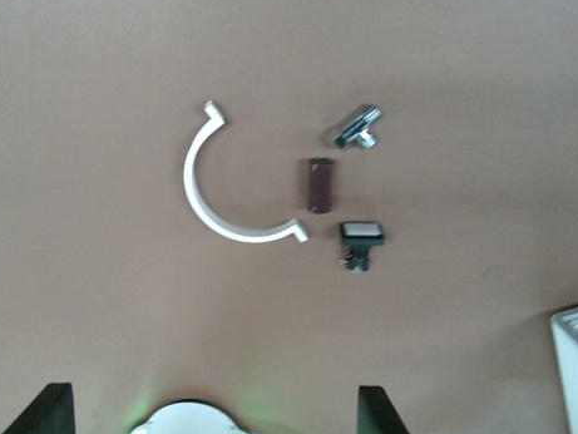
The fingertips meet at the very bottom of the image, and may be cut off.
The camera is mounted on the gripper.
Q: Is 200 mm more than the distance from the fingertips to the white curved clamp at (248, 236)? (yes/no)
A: No.
